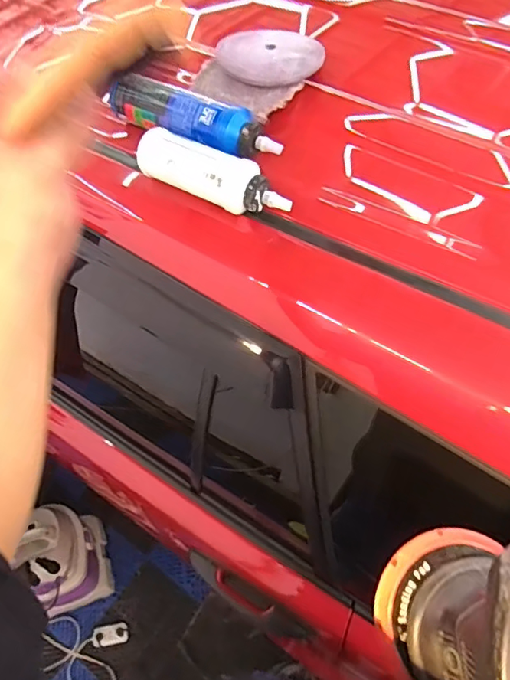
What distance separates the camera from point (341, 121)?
7.855ft

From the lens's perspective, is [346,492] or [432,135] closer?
[346,492]

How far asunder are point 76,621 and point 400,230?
2208 mm

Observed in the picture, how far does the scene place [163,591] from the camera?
78.37 inches

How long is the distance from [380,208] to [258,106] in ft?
6.266

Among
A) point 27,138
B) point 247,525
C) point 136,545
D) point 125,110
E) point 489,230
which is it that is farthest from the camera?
point 489,230

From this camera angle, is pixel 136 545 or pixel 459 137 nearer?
pixel 136 545

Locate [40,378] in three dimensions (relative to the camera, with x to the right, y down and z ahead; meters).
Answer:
(-0.159, 0.029, 0.385)

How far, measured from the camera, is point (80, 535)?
186.3 cm

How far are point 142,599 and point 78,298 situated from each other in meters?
1.177

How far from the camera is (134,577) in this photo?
6.759 ft

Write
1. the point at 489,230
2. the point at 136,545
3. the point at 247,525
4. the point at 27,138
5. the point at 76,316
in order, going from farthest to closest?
the point at 489,230
the point at 136,545
the point at 76,316
the point at 247,525
the point at 27,138

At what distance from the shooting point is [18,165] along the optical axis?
320mm

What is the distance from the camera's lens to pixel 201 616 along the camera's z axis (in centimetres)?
197.9

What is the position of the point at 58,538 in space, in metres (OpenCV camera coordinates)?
(-0.656, 0.663, 1.735)

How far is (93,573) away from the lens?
1933 millimetres

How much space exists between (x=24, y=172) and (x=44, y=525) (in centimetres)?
168.3

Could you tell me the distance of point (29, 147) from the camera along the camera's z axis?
31.5 centimetres

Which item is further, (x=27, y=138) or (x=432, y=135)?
(x=432, y=135)

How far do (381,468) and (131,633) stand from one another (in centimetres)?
152.3

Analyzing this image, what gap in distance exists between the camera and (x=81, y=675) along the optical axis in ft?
6.277

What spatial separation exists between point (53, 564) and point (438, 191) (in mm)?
2131

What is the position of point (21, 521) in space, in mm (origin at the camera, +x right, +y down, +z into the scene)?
(-176, 137, 393)
